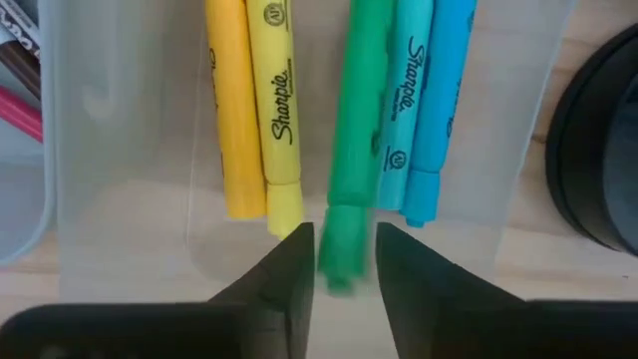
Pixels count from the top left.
how much sideways and how much vertical for the gripper to target the thin yellow pen at (229, 40)
Round it.
left 5cm, then up 6cm
How far must the end effector travel sideways and vertically to aim directly at the green marker at (364, 79)? Round it.
right 1cm, then up 5cm
Distance the end effector must still advance to draw even with the green marker at (364, 79)? Round it.
3cm
What is the remaining forward travel for the fingers to reach the thin yellow pen at (229, 40)? Round it.
4cm
